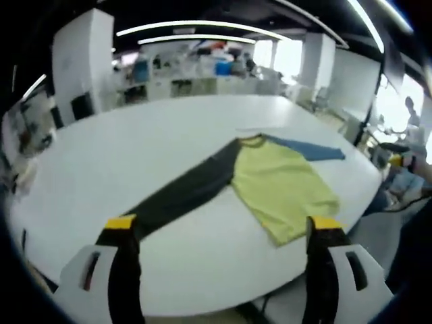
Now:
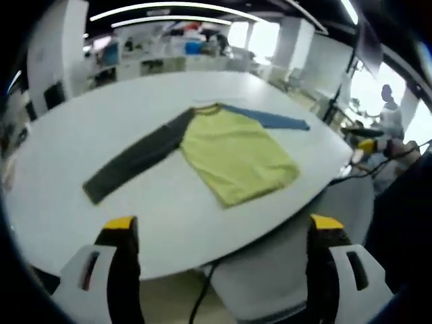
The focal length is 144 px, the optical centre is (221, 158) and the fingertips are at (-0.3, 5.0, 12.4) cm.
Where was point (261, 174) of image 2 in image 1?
[308, 211]
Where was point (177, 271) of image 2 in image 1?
[228, 306]
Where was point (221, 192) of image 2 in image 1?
[274, 230]
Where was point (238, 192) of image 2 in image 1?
[289, 231]
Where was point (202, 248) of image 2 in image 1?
[254, 284]
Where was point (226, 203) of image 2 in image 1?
[278, 242]
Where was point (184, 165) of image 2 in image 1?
[237, 203]
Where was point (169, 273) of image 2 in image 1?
[219, 309]
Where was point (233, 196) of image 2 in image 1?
[286, 234]
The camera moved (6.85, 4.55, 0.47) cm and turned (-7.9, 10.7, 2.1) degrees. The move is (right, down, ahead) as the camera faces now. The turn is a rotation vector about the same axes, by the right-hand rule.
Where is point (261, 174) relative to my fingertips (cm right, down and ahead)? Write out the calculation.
Match in image 1: (308, 211)
Lens distortion: too large to triangulate
Estimated depth ≈ 36.1 cm
Right of the camera ≈ 10.3 cm
Down from the camera ≈ 4.2 cm
Offset = (right, down, depth) - fingertips = (10.3, 4.2, 36.1) - (-0.3, 5.0, 12.4) = (10.6, -0.8, 23.7) cm
Would the fingertips close on that exact spot? no
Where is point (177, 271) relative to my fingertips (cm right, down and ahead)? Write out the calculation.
Match in image 1: (228, 306)
Lens distortion: too large to triangulate
Estimated depth ≈ 18.4 cm
Right of the camera ≈ -7.6 cm
Down from the camera ≈ 19.6 cm
Offset = (right, down, depth) - fingertips = (-7.6, 19.6, 18.4) - (-0.3, 5.0, 12.4) = (-7.3, 14.6, 6.0) cm
Would the fingertips close on that exact spot? no
